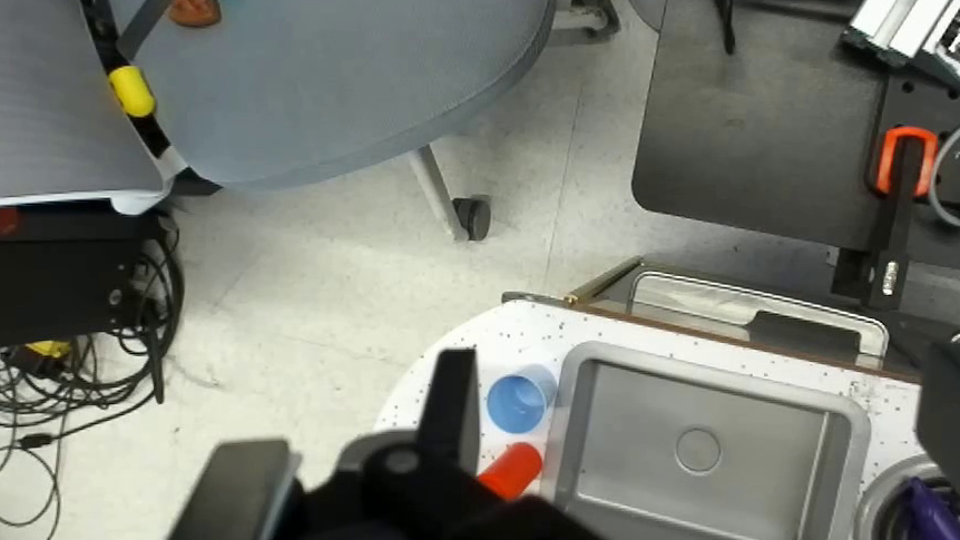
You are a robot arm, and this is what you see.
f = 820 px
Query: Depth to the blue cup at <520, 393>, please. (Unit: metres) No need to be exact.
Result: 0.65 metres.
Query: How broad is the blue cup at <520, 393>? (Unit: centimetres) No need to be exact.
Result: 5 centimetres.
